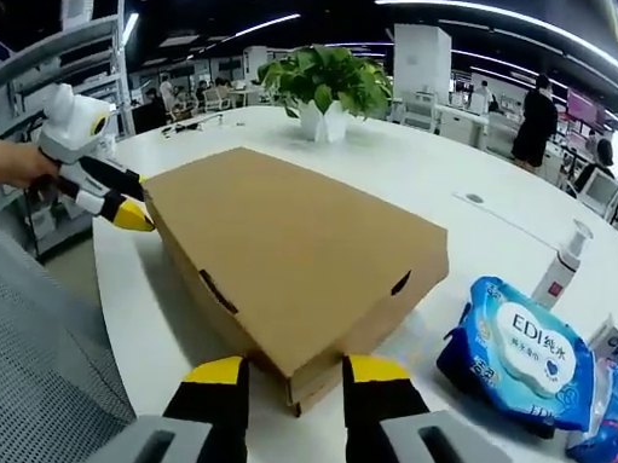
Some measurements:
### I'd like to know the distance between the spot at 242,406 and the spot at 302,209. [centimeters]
around 13.7 cm

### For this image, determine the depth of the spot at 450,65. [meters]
around 4.111 m

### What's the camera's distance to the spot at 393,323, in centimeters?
around 14.0 cm

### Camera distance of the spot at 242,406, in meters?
around 0.073 m

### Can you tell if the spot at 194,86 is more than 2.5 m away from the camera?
yes

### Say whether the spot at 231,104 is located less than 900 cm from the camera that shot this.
yes

